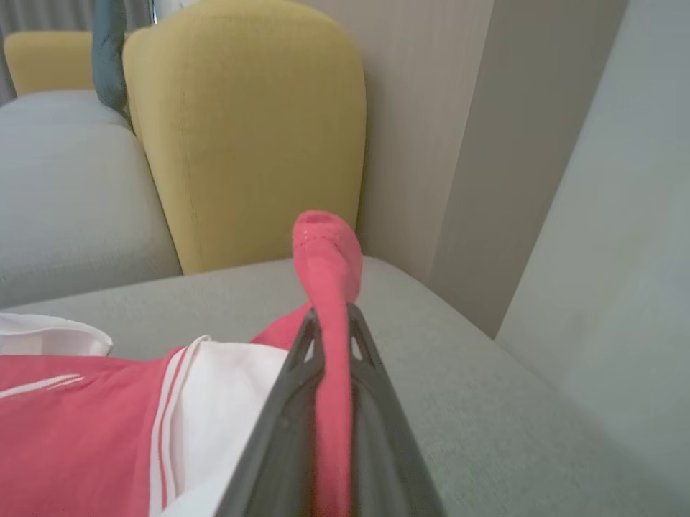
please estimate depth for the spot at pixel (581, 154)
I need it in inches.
~22.4 in
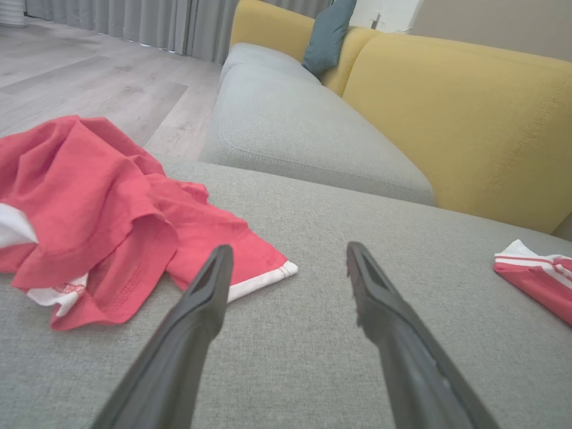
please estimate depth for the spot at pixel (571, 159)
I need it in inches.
~23.6 in
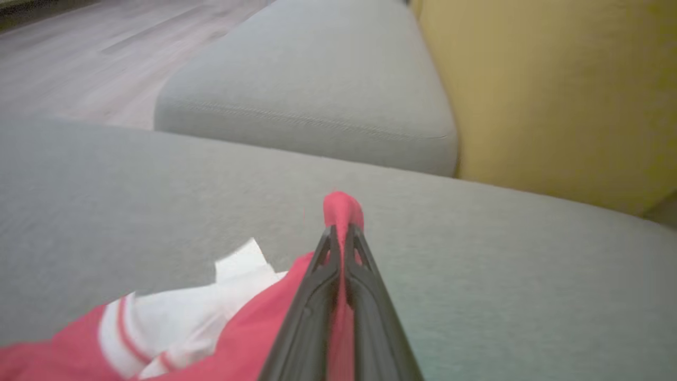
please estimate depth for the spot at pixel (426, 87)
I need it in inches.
~20.5 in
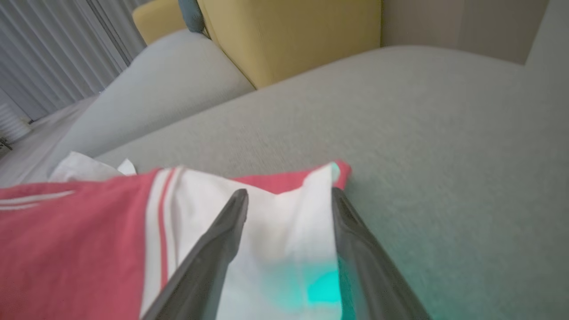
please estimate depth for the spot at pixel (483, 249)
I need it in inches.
~4.4 in
